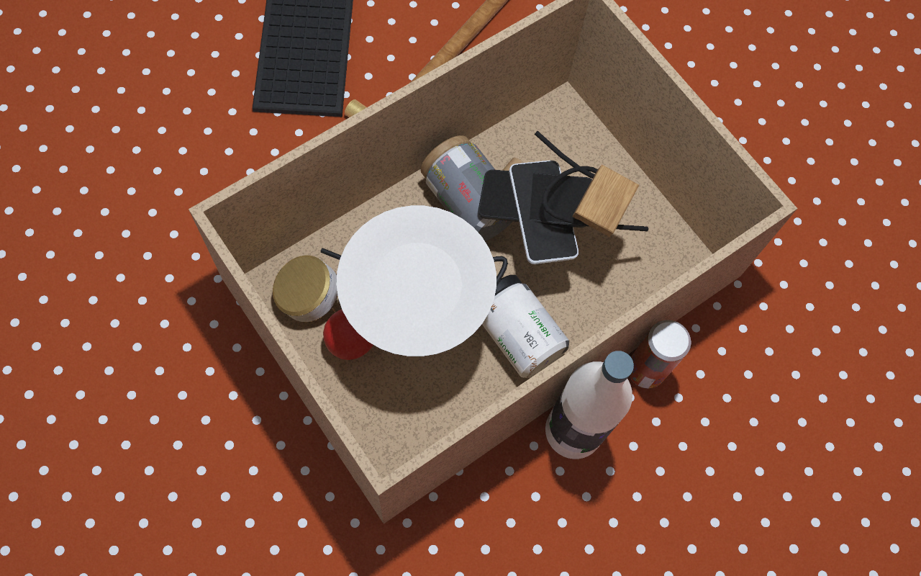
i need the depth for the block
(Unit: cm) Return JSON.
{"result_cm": 124}
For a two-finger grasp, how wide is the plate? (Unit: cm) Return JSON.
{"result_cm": 19}
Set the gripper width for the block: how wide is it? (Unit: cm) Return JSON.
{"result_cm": 5}
